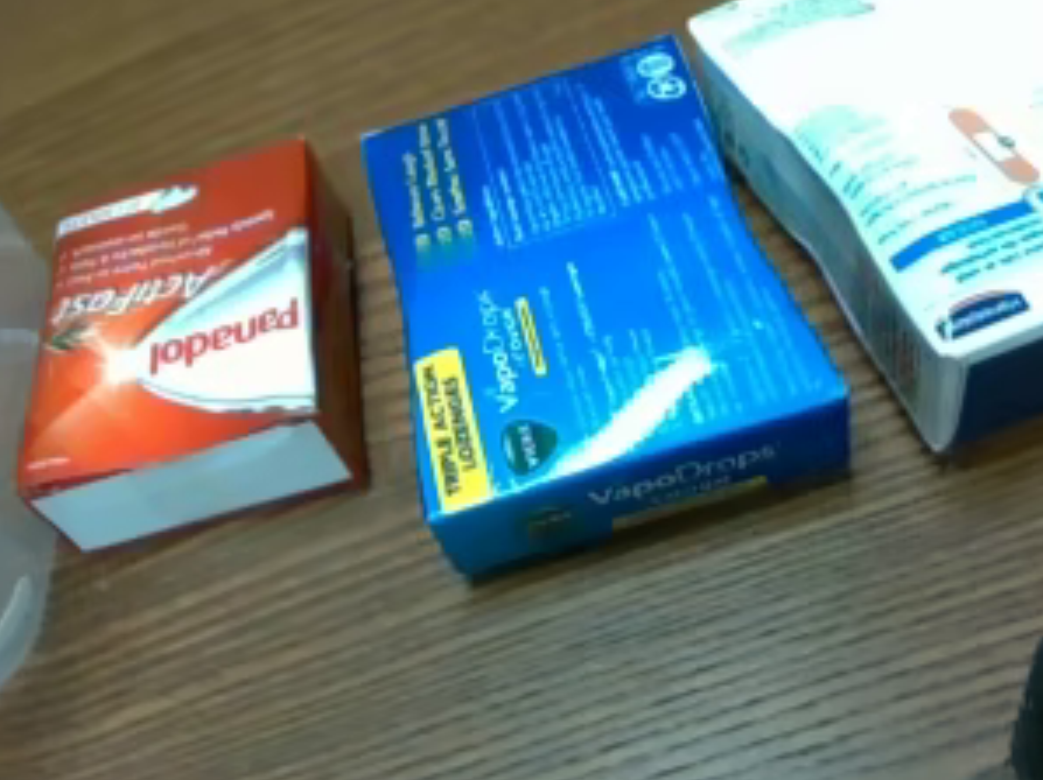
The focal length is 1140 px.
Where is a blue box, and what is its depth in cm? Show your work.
Pixel: (624, 376)
Edge pixels: (407, 355), (759, 251)
Span in the image = √((759 − 407)² + (355 − 251)²) = 367 px
Actual span ≈ 7.4 cm
Depth = focal length × actual span / span in the image = 1140 × 7.4 / 367 = 23.0 cm
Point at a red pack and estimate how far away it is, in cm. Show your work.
Pixel: (197, 396)
Edge pixels: (32, 385), (351, 305)
Span in the image = √((351 − 32)² + (385 − 305)²) = 329 px
Actual span ≈ 7.5 cm
Depth = focal length × actual span / span in the image = 1140 × 7.5 / 329 = 26.0 cm
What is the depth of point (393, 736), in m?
0.218
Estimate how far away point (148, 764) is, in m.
0.228
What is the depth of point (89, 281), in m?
0.275
